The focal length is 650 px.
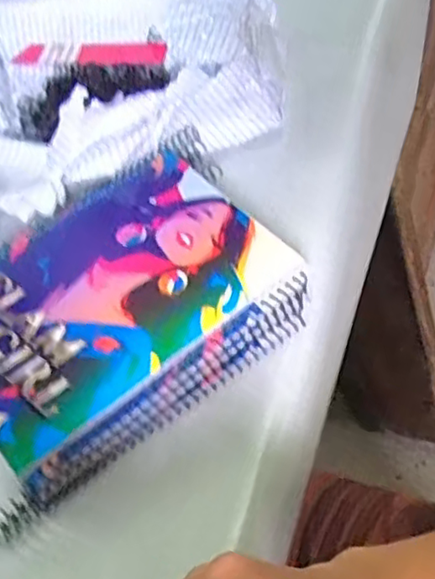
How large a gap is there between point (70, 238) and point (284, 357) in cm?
15.9

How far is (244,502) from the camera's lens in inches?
13.87

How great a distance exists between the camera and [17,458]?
1.139 feet

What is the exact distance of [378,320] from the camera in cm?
92.4

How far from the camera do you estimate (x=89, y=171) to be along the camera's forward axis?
1.522ft

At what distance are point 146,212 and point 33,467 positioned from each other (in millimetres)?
176

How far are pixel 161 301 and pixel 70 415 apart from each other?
0.082 meters

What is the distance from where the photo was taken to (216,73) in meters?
0.487

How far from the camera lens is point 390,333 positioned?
0.935 m

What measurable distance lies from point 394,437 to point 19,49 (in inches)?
35.95

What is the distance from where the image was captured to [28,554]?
35.5cm

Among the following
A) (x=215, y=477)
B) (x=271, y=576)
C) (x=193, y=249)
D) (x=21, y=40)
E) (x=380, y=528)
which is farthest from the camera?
(x=21, y=40)

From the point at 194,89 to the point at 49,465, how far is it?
286 millimetres

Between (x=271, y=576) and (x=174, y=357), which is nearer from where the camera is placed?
(x=271, y=576)

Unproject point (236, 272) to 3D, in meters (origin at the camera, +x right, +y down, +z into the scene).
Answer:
(0.012, -0.010, 0.393)

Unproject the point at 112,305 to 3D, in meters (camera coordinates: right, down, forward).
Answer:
(-0.061, 0.010, 0.394)

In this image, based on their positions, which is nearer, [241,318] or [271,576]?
[271,576]

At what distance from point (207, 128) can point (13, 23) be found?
0.228m

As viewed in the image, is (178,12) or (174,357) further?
(178,12)

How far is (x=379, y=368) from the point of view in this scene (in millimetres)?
1004

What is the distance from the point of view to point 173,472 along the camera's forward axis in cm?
36.6

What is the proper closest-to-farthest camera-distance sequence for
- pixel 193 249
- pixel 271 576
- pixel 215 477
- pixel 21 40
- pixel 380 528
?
pixel 271 576 < pixel 215 477 < pixel 193 249 < pixel 380 528 < pixel 21 40

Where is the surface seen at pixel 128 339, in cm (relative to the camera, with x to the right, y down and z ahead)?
(-5.0, 2.9, 37.9)
